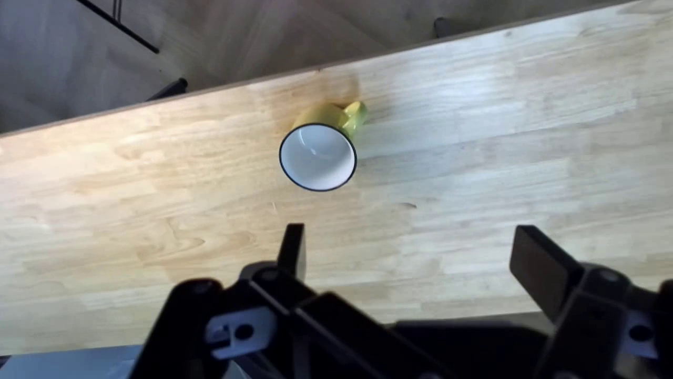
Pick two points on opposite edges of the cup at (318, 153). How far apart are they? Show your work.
Real span ≈ 11.6 cm
Opposite edges: (311, 190), (328, 104)
Apparent span = √((328 - 311)² + (190 - 104)²) = 88 px
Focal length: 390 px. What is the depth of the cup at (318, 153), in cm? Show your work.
Depth = focal length · real span / apparent span = 390 · 11.6 / 88 = 51.4 cm
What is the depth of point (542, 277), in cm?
13.7
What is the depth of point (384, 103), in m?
0.520
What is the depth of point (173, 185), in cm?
62.0
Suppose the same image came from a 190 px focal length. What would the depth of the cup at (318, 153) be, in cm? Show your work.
Depth = focal length · real span / apparent span = 190 · 11.6 / 88 = 25.0 cm
